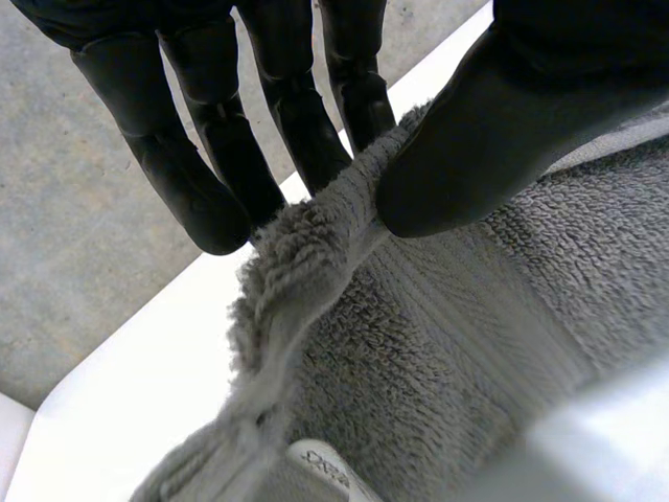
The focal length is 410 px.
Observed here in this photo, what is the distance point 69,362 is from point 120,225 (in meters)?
0.205

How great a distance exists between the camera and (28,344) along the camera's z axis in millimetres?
533

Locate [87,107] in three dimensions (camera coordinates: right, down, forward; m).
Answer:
(-0.299, -0.178, 0.490)

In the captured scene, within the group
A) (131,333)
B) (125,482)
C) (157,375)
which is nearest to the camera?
(125,482)

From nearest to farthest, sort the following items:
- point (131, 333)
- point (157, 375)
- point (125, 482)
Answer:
1. point (125, 482)
2. point (157, 375)
3. point (131, 333)

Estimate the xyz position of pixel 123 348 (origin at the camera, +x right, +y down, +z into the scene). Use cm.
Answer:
(-26.6, 11.8, 51.2)

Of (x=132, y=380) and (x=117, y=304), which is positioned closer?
(x=132, y=380)

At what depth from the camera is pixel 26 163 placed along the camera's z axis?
0.480m

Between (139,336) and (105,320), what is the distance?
0.093 m

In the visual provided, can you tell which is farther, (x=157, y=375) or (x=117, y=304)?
(x=117, y=304)

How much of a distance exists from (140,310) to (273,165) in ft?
0.919

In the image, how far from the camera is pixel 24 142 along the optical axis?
0.473m

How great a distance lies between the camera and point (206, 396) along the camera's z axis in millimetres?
340

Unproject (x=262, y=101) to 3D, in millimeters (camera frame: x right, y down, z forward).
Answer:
(-102, -215, 576)

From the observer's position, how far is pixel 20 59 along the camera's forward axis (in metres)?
0.453

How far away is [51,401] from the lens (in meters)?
0.529

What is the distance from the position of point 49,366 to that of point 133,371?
19.4cm

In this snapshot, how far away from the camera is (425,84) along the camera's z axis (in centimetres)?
56.9

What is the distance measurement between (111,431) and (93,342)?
0.732ft

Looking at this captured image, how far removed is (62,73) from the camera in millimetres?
471

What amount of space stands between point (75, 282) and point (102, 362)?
112 mm

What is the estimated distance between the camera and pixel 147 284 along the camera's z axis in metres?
0.577
